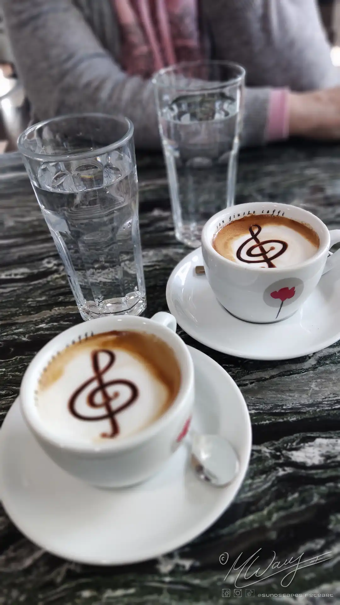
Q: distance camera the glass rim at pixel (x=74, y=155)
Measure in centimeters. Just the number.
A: 36.0
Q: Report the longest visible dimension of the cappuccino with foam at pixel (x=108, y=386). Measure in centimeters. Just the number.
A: 7.8
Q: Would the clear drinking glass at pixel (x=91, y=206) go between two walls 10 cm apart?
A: Yes
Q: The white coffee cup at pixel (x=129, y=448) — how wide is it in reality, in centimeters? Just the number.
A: 9.2
